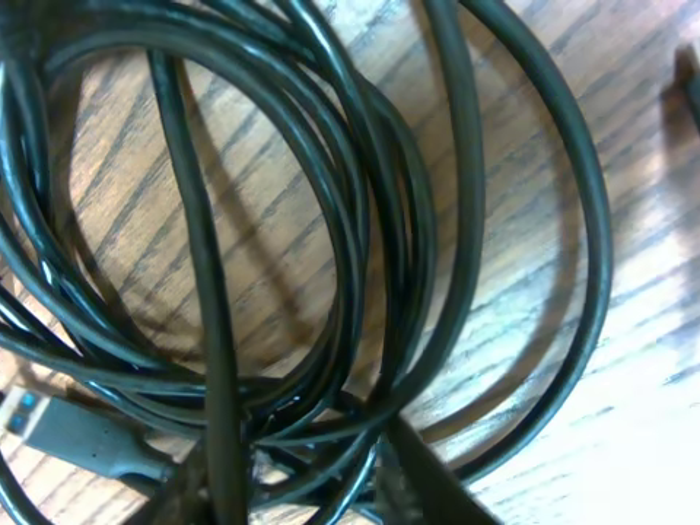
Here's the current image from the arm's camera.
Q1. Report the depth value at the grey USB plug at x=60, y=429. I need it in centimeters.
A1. 12.4 centimeters

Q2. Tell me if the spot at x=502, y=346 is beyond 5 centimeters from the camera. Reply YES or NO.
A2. YES

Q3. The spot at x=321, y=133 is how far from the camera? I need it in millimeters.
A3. 91 millimeters

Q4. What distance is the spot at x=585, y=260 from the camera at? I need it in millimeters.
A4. 99 millimeters

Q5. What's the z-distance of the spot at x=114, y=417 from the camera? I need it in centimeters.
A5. 12.8 centimeters

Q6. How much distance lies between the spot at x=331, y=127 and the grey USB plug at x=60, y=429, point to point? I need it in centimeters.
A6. 10.9 centimeters

